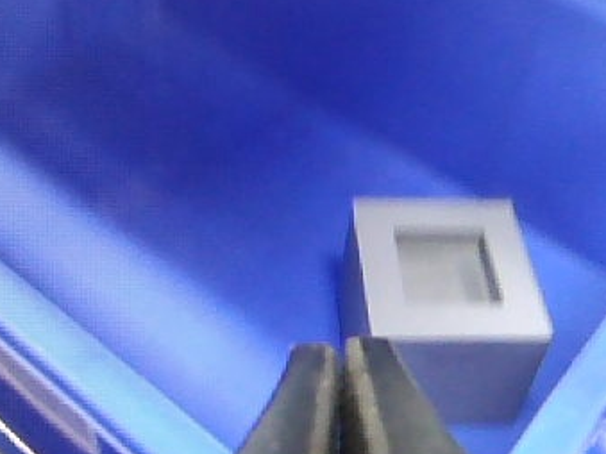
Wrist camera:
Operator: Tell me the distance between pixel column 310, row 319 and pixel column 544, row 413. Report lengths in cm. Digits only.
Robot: 23.7
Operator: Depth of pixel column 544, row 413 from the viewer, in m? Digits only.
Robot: 0.286
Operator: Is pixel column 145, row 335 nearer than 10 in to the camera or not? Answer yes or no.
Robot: No.
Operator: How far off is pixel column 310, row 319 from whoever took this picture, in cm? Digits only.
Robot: 51.1
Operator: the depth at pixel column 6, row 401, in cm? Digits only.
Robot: 40.4
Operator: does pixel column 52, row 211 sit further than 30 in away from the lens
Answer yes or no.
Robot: No.
